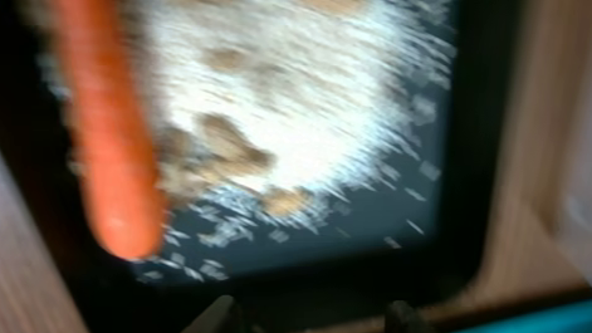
Question: what is distance between pixel (x=519, y=137) and pixel (x=99, y=97)
(A) 19.9 centimetres
(B) 43.4 centimetres
Answer: A

Question: distance from camera to pixel (x=218, y=97)?
(A) 16.8 centimetres
(B) 31.5 centimetres
Answer: A

Question: Compute the depth difference, pixel (x=519, y=137) minus pixel (x=99, y=97).
(A) 3.0 centimetres
(B) 4.4 centimetres
(C) 6.3 centimetres
(D) 9.1 centimetres
Answer: C

Question: Find the depth of pixel (x=83, y=207).
(A) 25.6 centimetres
(B) 18.0 centimetres
Answer: B

Question: For this image, is pixel (x=161, y=19) less than 10 centimetres away from the camera?
(A) Yes
(B) No
Answer: B

Question: Guess how far pixel (x=551, y=137) is from the lens.
(A) 10.1 centimetres
(B) 21.4 centimetres
(C) 4.7 centimetres
Answer: B

